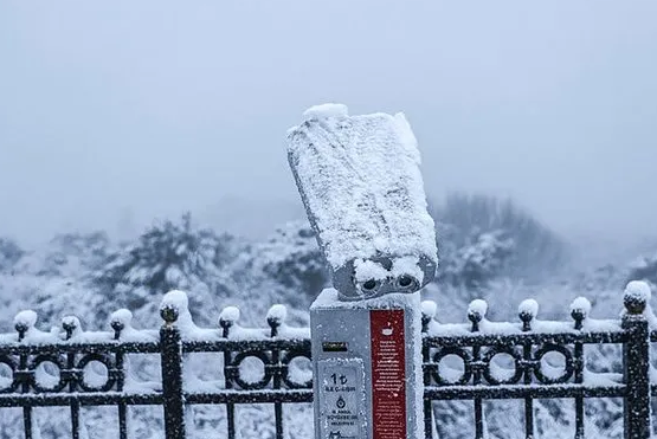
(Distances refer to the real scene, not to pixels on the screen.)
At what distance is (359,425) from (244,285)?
65.1 feet

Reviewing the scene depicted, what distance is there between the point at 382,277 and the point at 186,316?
54.2 inches

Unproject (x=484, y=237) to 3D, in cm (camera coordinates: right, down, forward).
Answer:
(561, 64, 2742)

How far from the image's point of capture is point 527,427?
3866 mm

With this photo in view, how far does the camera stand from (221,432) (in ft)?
39.6

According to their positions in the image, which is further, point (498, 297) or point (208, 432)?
point (498, 297)

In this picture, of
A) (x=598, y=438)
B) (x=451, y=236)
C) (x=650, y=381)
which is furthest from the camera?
(x=451, y=236)

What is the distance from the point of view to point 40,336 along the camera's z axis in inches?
160

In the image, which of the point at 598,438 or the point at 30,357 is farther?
the point at 598,438

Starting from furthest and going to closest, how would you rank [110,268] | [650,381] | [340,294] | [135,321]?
[110,268] → [135,321] → [650,381] → [340,294]

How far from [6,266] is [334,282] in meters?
26.2

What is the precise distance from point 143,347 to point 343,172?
4.83 feet

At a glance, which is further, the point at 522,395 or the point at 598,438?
the point at 598,438

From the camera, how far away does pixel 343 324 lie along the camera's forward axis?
3.24 m

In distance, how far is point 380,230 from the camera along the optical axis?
3.08 m

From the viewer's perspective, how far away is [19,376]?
4054 mm

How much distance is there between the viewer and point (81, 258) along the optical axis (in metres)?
27.9

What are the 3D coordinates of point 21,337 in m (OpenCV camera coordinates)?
(-1.57, 0.61, 4.04)

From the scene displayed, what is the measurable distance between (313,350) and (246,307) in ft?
59.9

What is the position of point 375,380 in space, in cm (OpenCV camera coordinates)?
(20, 68, 326)

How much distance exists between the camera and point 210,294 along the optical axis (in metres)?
21.2

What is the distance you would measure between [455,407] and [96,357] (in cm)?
1134

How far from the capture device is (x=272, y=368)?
152 inches
